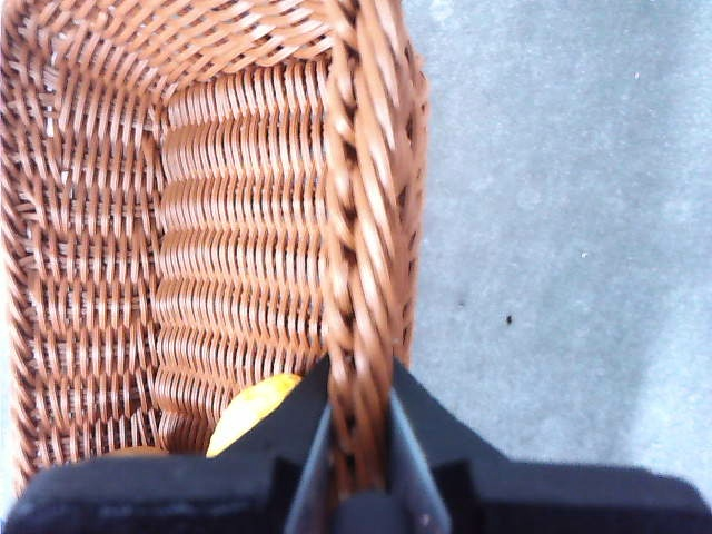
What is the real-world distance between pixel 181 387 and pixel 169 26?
0.147 metres

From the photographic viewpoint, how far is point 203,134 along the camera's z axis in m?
0.217

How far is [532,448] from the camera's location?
0.753ft

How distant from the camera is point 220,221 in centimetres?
20.8

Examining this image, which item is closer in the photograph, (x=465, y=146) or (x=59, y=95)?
(x=59, y=95)

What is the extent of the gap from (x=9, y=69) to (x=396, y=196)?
181mm

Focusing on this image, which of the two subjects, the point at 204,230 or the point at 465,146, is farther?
the point at 465,146

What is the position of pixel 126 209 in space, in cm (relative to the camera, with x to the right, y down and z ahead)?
(-10.8, -2.5, 22.9)

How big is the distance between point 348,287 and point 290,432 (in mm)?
31

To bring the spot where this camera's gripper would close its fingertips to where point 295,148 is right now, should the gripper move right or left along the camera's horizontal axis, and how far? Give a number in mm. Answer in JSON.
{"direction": "left", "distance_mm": 26}

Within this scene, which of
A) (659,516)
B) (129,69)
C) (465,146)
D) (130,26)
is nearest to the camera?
(659,516)

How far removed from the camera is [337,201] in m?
0.105

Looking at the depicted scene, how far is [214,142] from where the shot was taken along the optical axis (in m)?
0.212

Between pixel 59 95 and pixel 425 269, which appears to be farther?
pixel 425 269

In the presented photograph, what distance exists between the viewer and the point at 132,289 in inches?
9.07

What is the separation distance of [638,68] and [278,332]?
20.1 centimetres

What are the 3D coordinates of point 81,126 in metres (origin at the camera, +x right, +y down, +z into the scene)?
(-0.120, -0.059, 0.214)

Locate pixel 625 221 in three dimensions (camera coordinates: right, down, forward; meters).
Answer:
(0.117, -0.019, 0.225)

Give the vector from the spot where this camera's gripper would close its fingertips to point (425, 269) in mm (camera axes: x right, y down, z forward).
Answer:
(32, -24, 130)

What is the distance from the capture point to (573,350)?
0.746 feet

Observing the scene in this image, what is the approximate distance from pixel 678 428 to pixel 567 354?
0.050 meters

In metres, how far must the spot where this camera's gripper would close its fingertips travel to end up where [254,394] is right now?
0.058

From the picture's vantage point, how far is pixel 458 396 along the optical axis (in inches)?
9.73

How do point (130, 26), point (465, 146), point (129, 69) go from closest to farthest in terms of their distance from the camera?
point (130, 26) < point (129, 69) < point (465, 146)

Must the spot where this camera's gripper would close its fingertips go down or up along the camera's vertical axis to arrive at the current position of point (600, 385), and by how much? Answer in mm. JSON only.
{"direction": "down", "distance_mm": 27}

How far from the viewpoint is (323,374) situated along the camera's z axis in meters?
0.111

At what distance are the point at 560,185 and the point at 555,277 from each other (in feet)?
0.146
